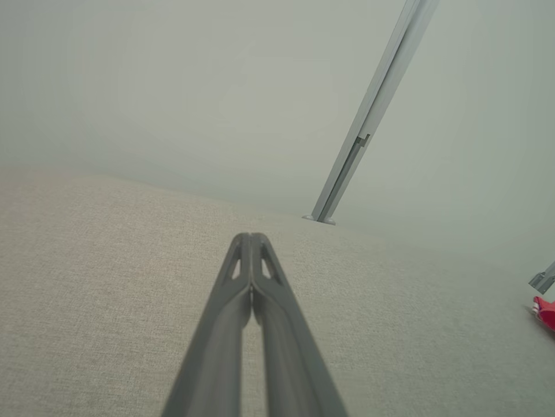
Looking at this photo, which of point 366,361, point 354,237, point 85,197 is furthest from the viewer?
point 354,237

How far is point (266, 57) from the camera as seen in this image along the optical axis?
25.53 inches

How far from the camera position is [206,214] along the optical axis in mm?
422

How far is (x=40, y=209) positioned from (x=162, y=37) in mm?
462

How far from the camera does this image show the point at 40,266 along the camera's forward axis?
242mm

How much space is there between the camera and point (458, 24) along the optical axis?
688mm

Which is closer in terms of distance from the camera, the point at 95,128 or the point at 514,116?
the point at 95,128

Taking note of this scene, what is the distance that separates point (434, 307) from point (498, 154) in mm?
704

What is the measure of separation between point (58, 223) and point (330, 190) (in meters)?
0.682

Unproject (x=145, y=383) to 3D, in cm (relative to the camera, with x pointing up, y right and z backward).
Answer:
(-12.7, -9.6, -18.9)

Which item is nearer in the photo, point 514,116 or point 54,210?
point 54,210

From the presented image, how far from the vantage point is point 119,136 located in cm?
65.9

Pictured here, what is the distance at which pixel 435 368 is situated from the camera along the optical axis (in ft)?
0.970

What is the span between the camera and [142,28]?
575 millimetres

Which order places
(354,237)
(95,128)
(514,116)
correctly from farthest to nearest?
1. (514,116)
2. (95,128)
3. (354,237)

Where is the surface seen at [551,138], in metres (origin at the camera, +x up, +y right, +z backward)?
(0.206, 0.807, -0.858)

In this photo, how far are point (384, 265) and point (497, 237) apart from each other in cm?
82.1

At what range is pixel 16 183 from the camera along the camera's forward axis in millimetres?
350

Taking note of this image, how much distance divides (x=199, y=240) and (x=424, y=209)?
801mm

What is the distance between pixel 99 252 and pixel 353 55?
2.224 ft

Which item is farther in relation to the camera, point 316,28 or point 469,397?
point 316,28

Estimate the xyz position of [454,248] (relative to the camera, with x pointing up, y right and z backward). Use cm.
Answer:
(-13.9, 61.5, -101.0)

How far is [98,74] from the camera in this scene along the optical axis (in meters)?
0.593
